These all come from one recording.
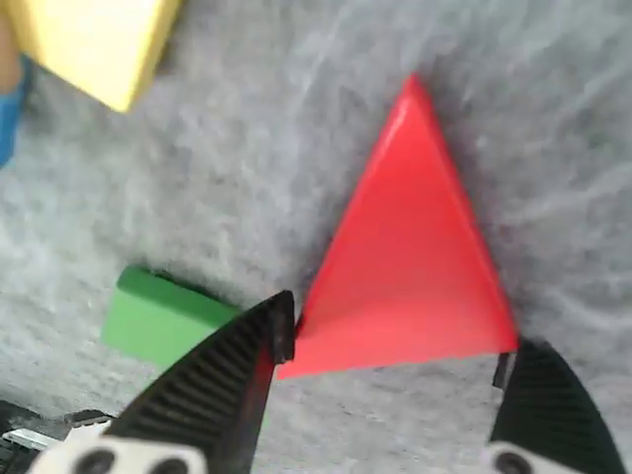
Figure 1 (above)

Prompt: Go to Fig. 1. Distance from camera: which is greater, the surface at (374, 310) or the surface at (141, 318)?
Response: the surface at (141, 318)

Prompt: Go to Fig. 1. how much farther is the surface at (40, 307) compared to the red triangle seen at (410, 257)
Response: 6.5 cm

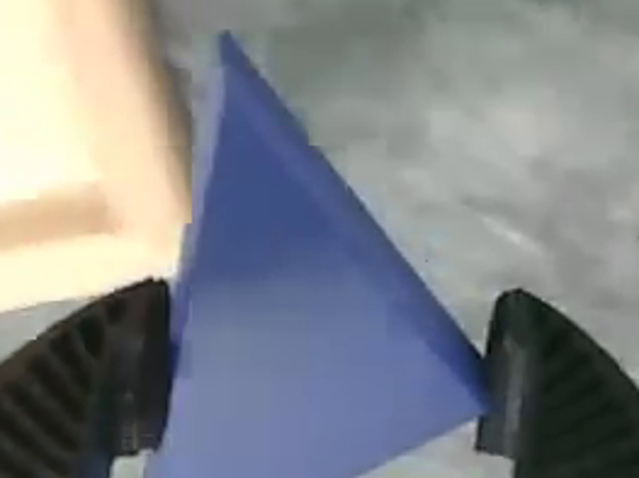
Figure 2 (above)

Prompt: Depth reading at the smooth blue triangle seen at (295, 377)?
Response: 11.3 cm

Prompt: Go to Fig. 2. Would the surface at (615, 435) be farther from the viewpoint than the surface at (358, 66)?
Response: no

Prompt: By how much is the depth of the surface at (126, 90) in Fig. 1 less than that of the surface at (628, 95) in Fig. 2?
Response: 7.5 cm

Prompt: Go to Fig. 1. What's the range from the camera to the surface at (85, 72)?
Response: 7.2 cm

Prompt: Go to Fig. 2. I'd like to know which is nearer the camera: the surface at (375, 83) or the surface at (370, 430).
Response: the surface at (370, 430)

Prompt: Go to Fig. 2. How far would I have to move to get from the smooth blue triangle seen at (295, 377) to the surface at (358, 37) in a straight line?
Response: 5.3 cm

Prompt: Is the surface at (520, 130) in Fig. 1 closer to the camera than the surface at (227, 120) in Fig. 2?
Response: yes

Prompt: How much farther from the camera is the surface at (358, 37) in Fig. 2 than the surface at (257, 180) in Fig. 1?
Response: 5.5 cm

